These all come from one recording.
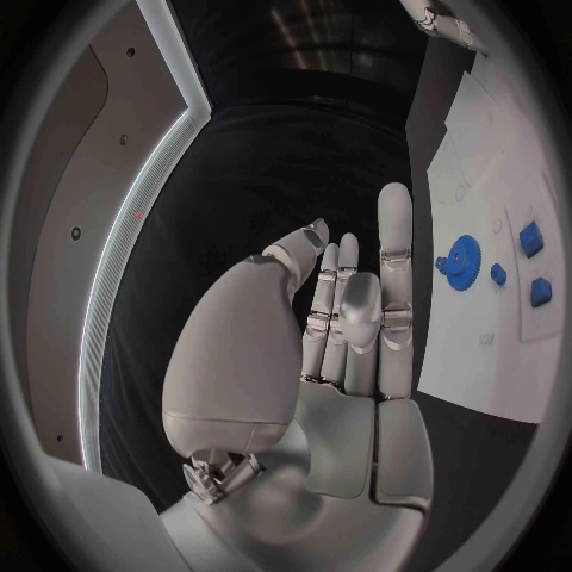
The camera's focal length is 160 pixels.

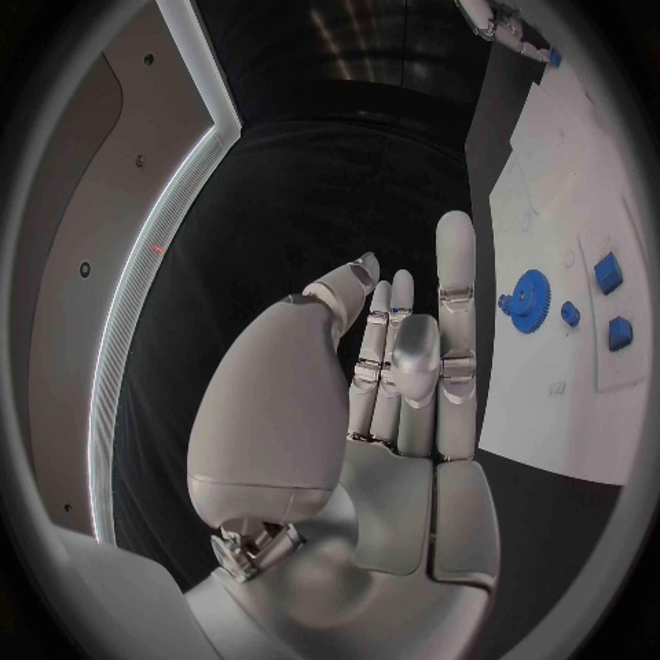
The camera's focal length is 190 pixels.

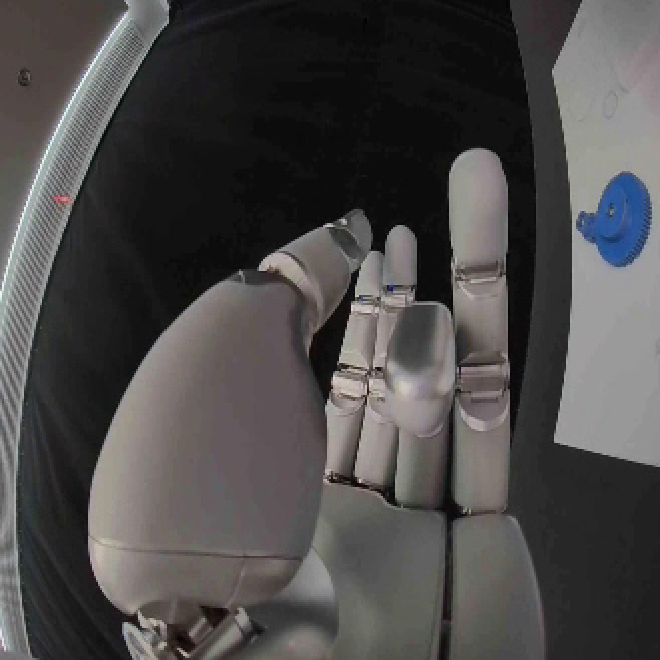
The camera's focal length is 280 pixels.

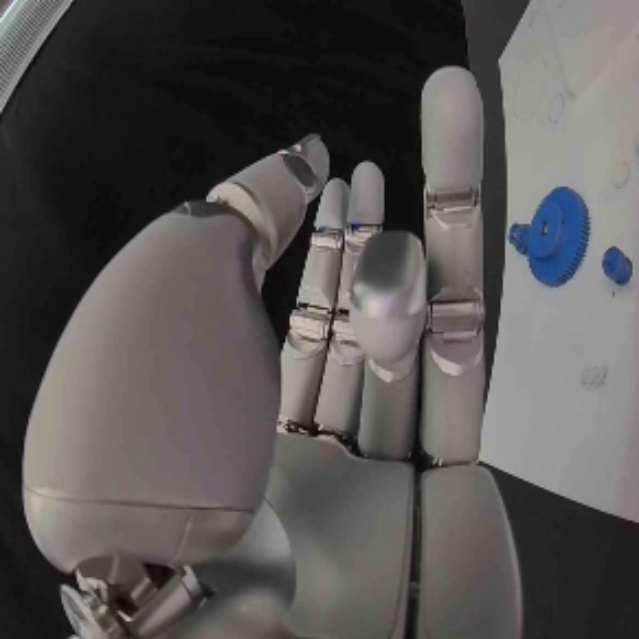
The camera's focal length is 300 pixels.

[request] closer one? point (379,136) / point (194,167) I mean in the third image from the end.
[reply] point (379,136)
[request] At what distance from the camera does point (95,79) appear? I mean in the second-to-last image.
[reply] roughly 76.1 cm
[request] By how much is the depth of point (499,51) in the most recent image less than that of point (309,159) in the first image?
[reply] 33.0 cm
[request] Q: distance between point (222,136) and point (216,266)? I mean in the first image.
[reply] roughly 82.7 cm
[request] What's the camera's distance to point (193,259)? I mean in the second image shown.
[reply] roughly 82.9 cm
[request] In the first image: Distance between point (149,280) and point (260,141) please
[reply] roughly 93.5 cm
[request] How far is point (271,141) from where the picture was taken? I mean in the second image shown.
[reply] roughly 89.1 cm
